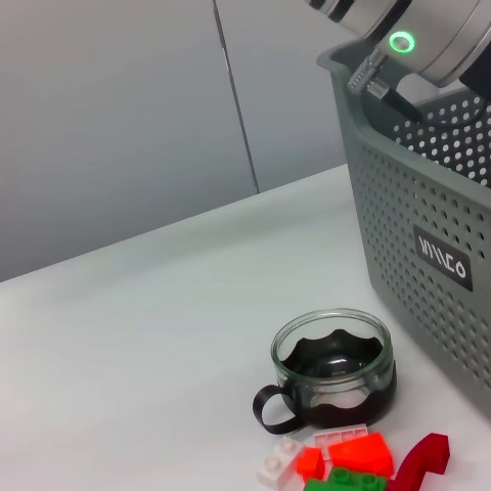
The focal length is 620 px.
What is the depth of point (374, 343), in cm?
40.5
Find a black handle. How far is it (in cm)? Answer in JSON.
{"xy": [269, 391], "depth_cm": 38.1}
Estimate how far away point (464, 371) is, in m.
0.365
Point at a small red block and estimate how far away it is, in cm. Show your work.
Pixel: (310, 465)
Opposite edges: (295, 465), (324, 462)
Apparent size = √((324 − 295)² + (465 − 462)²) = 29 px
True size ≈ 1.6 cm
Distance = focal length × true size / apparent size = 620 × 1.6 / 29 = 34.2 cm
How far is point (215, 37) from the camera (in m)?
0.749
